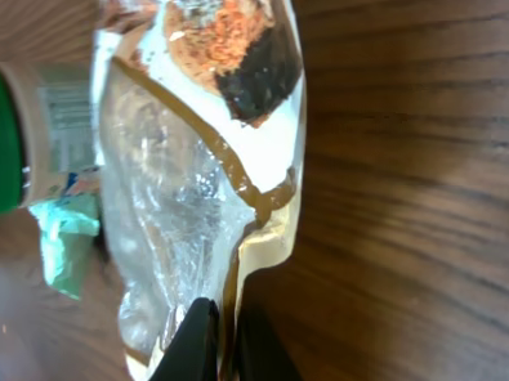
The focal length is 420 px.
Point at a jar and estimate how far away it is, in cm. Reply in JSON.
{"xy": [4, 112], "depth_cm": 16.1}
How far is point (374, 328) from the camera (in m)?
0.14
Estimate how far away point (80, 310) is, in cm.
31.4
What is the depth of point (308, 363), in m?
0.16
